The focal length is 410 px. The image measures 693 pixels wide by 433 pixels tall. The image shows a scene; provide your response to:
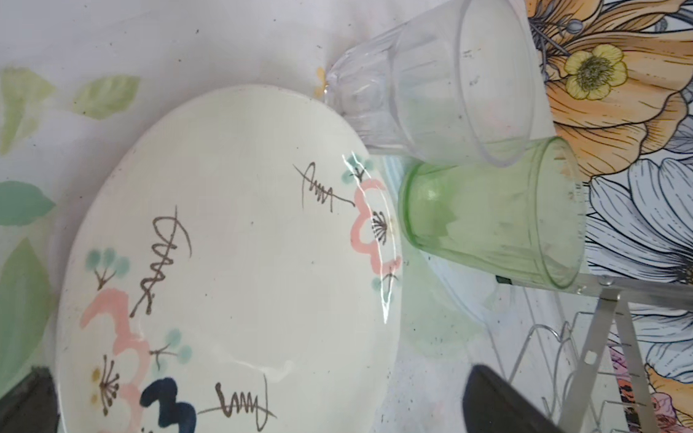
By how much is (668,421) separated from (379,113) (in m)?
0.747

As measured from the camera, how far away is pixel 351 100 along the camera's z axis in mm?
239

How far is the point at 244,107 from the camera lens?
191mm

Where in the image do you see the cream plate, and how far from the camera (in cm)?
(230,301), 20.7 cm

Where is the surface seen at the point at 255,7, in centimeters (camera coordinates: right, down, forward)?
(-4.9, -10.7, 21.0)

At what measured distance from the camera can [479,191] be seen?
0.267 metres

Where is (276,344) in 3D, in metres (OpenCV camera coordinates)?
(-0.040, 0.064, 0.231)

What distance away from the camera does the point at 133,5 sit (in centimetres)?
16.0

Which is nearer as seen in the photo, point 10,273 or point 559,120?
point 10,273

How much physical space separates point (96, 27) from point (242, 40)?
0.247 feet

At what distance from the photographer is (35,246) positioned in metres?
0.140

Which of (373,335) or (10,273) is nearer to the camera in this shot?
(10,273)

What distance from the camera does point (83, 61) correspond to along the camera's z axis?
14.6 centimetres

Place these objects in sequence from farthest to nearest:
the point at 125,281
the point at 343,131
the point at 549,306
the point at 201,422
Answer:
the point at 549,306 > the point at 343,131 > the point at 201,422 > the point at 125,281

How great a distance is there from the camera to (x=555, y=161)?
27.5cm

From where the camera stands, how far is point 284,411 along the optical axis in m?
0.236

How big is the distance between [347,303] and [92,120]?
17.3cm

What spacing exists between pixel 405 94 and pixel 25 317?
0.613 feet
